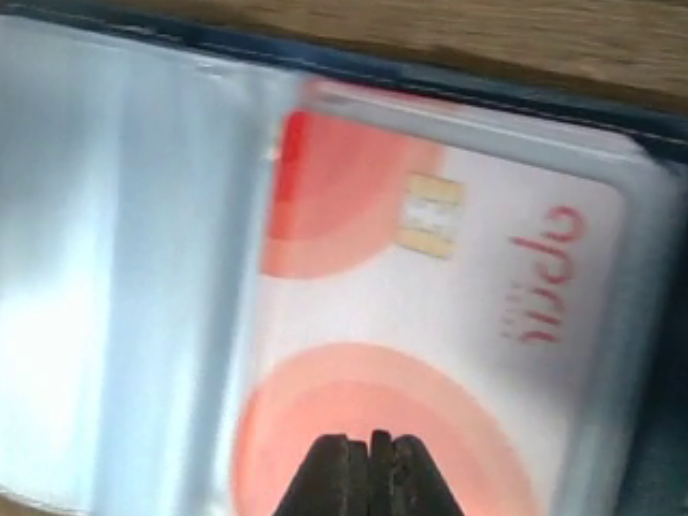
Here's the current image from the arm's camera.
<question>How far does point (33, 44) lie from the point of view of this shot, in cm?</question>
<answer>The camera is 15.2 centimetres from point (33, 44).</answer>
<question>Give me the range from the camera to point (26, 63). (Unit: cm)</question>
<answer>Estimated at 15.3 centimetres.</answer>
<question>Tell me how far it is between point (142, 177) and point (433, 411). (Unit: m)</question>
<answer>roughly 0.065 metres</answer>
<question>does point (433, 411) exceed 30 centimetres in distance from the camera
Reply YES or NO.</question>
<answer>NO</answer>
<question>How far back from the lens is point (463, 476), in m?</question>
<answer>It's 0.122 metres away.</answer>
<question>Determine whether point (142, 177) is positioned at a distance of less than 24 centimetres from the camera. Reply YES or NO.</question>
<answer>YES</answer>
